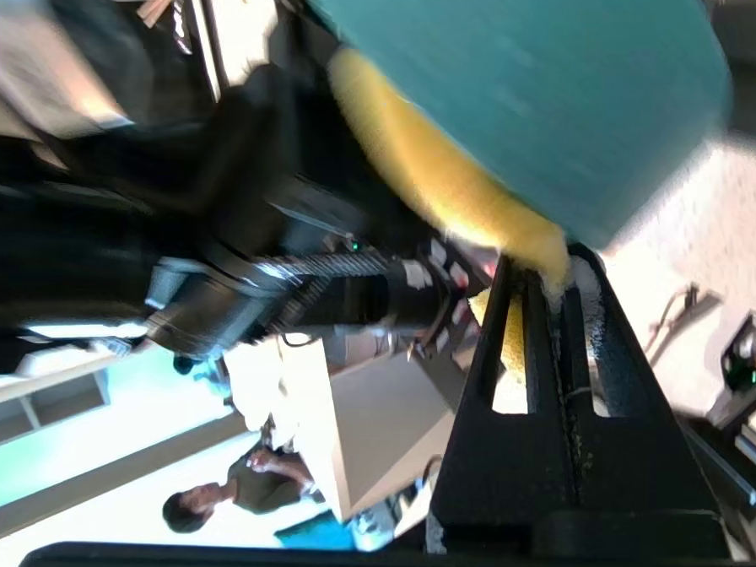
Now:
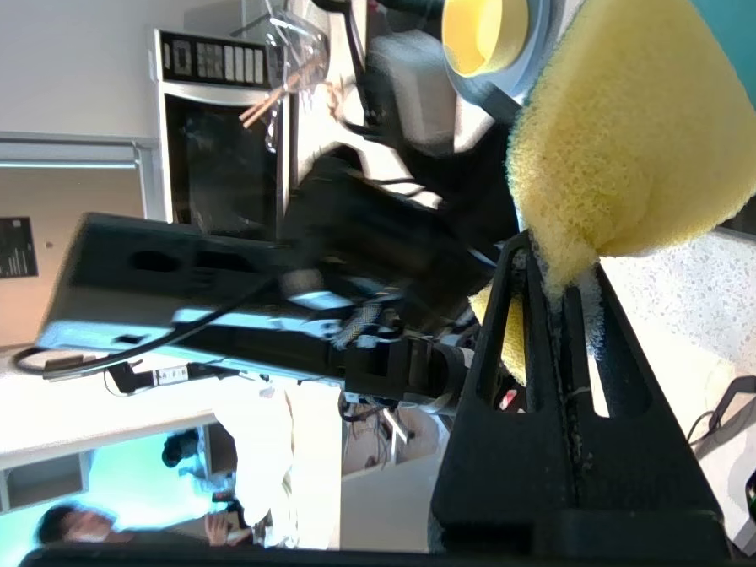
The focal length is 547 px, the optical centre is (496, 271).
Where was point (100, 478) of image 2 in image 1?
[120, 391]
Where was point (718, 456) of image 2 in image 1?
[695, 330]
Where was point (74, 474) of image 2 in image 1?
[94, 390]
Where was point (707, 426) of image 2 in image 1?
[683, 304]
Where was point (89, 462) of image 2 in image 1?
[105, 379]
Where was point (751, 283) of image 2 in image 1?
[694, 184]
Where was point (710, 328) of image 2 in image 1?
[650, 236]
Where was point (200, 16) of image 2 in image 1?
out of view
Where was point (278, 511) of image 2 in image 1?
[279, 414]
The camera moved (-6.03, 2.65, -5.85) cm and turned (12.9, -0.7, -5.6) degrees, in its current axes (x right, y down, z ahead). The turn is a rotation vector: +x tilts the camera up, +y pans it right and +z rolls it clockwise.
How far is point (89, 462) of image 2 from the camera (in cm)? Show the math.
Match in image 1: (105, 379)
Lens distortion: small
Without the rotation = (105, 379) rotated by (-12.9, 0.7, 5.6) degrees = (75, 471)
Shift in x = 75 - 89 = -14 px
Pixels from centre = 75 - 496 = -421 px
Depth = (focal length · move right - pixels from centre · move ahead) / shift = (547 · (-6.03) - (-421) · (-5.85)) / (-14) = (-3298.41 - 2462.85) / (-14) = -5761.26 / (-14) = 411.5 cm
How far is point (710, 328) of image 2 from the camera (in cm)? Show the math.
Match in image 1: (650, 236)
Lens distortion: small
Without the rotation = (650, 236) rotated by (-12.9, 0.7, 5.6) degrees = (656, 376)
Shift in x = 656 - 710 = -54 px
Pixels from centre = 656 - 496 = 160 px
Depth = (focal length · move right - pixels from centre · move ahead) / shift = (547 · (-6.03) - 160 · (-5.85)) / (-54) = (-3298.41 - (-936)) / (-54) = -2362.41 / (-54) = 43.7 cm
